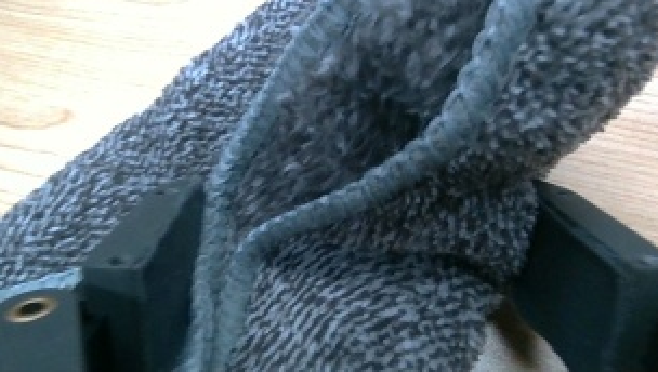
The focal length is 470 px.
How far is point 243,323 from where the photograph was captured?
8.1cm

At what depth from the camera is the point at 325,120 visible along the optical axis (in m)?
0.082

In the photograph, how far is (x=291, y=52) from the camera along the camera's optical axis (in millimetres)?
83

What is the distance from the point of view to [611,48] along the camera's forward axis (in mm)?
66

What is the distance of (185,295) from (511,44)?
0.214ft

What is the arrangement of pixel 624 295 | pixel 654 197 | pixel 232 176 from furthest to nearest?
pixel 654 197
pixel 232 176
pixel 624 295

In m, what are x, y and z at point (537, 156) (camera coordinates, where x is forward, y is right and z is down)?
(0.072, 0.032, -0.004)

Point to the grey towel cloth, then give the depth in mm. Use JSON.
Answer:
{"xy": [379, 191], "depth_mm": 78}

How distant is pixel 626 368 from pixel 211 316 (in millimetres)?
65

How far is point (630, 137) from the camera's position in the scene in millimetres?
120

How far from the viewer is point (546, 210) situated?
8.0cm

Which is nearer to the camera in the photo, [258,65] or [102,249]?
[102,249]

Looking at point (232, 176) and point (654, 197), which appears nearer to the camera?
point (232, 176)

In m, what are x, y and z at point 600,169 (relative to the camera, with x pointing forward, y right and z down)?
(0.117, 0.067, -0.004)

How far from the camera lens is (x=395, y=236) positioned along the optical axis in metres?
0.081

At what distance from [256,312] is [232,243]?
15mm

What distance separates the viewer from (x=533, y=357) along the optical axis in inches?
3.85

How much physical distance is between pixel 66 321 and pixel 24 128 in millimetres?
105
